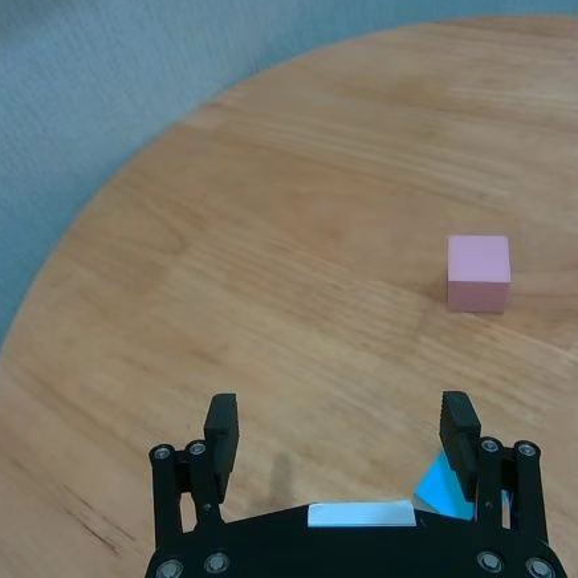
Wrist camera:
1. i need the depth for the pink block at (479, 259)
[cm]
Roughly 26.8 cm from the viewpoint.
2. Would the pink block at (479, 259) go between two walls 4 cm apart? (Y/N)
Y
